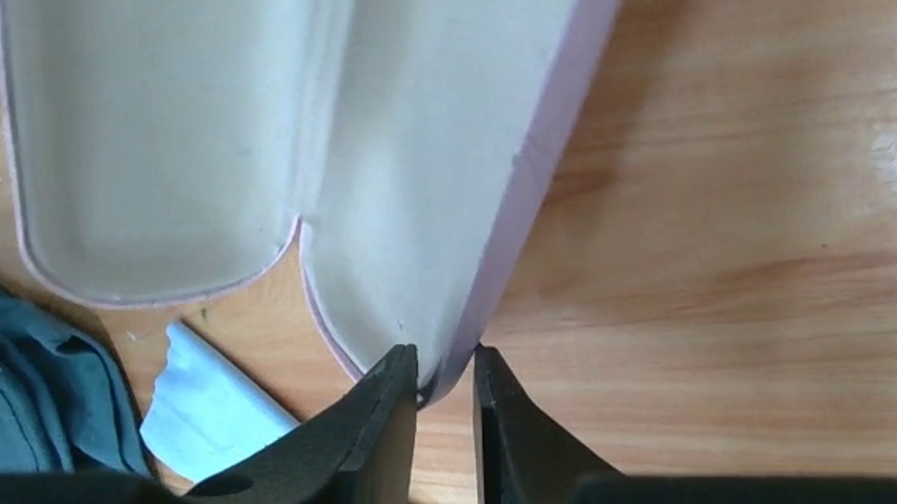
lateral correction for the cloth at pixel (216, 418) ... Left
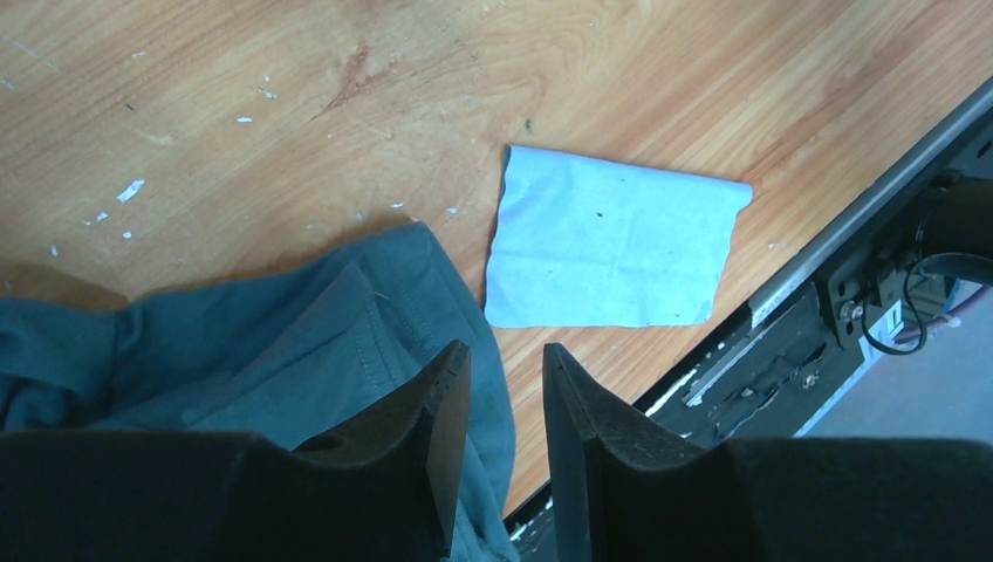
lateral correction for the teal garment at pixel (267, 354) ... Left
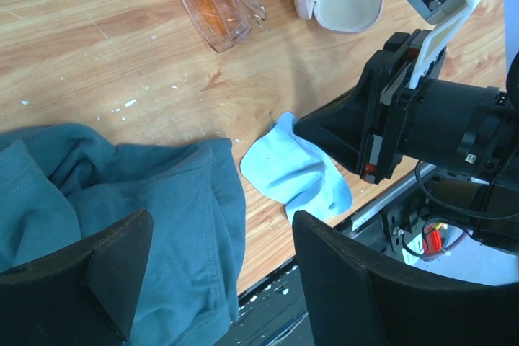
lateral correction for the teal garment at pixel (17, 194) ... Left
